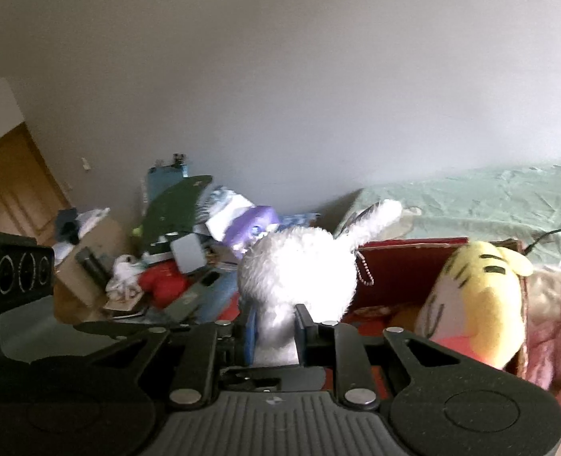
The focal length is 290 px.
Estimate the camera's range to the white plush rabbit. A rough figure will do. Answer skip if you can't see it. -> 5 inches
